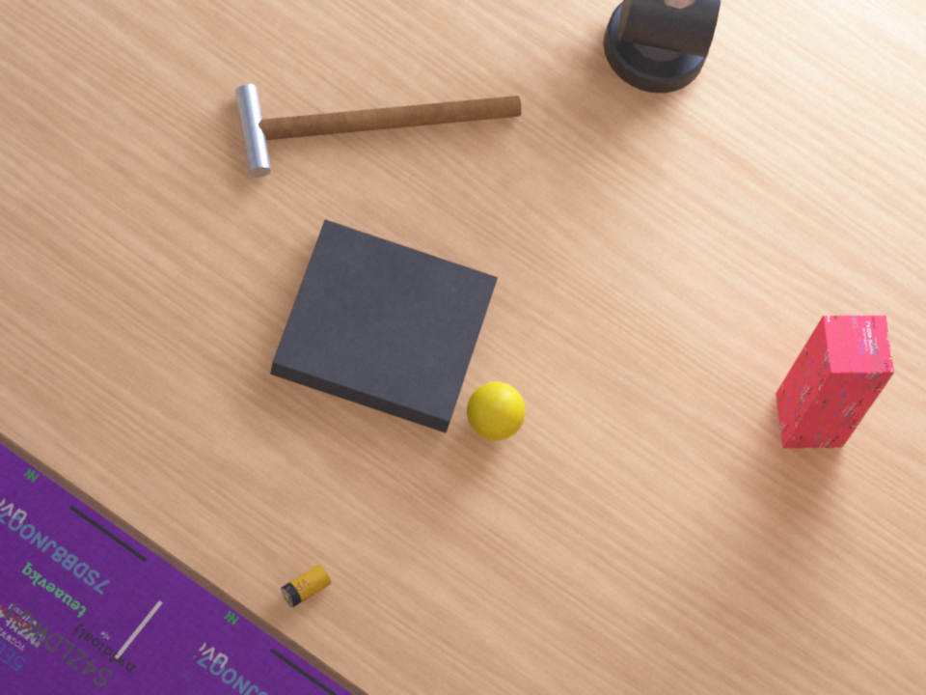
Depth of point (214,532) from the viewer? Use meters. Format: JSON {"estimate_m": 3.18}
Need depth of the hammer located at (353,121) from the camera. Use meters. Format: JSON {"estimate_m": 3.39}
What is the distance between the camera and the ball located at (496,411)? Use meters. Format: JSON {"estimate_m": 3.22}
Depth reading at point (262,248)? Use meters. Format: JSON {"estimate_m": 3.33}
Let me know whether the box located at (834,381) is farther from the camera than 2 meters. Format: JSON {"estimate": true}
